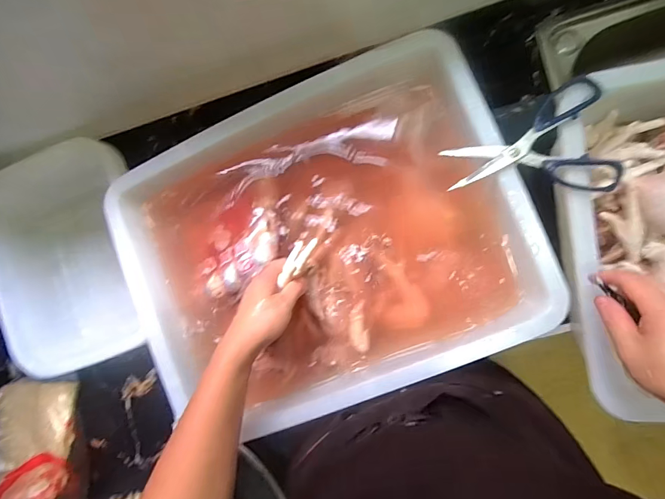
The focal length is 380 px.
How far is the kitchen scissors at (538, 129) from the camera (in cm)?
43.7
